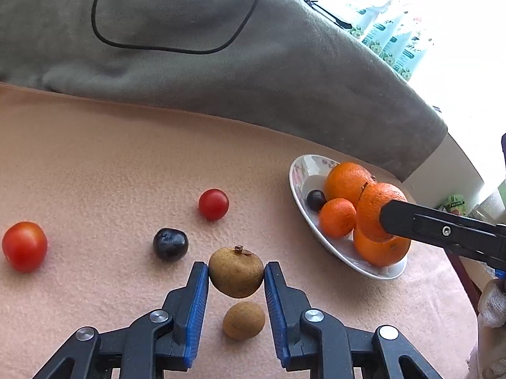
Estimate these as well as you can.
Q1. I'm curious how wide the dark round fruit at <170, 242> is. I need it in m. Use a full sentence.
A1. The dark round fruit at <170, 242> is roughly 0.023 meters across.

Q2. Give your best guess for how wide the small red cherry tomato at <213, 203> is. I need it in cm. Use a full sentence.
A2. The real-world width of the small red cherry tomato at <213, 203> is close to 2.4 centimeters.

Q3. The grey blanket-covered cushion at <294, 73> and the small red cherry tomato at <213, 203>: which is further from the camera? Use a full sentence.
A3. Between the grey blanket-covered cushion at <294, 73> and the small red cherry tomato at <213, 203>, the object deeper in the scene is the grey blanket-covered cushion.

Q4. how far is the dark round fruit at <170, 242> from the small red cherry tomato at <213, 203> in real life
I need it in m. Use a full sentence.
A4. The straight-line distance between the small red cherry tomato at <213, 203> and the dark round fruit at <170, 242> is 0.051 meters.

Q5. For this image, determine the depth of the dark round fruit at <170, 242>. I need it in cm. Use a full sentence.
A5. In this image, the depth of the dark round fruit at <170, 242> is roughly 15.2 centimeters.

